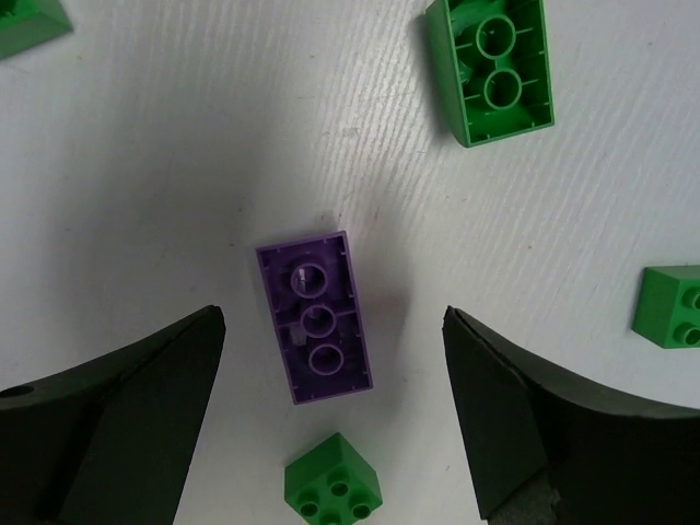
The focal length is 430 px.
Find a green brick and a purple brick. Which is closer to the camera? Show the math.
Green brick: at (667, 317), depth ≈ 18.1 cm
Purple brick: at (307, 273), depth ≈ 15.5 cm
Comparison: 15.5 < 18.1
Closer to the camera: purple brick
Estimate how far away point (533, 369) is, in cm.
9.2
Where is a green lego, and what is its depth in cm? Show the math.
Pixel: (487, 43)
Edges: (437, 75), (548, 63)
Span in the image = √((548 - 437)² + (75 - 63)²) = 112 px
Real span ≈ 3.6 cm
Distance from the camera = focal length · real span / span in the image = 430 · 3.6 / 112 = 13.8 cm
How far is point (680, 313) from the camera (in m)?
0.18
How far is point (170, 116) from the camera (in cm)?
15.0
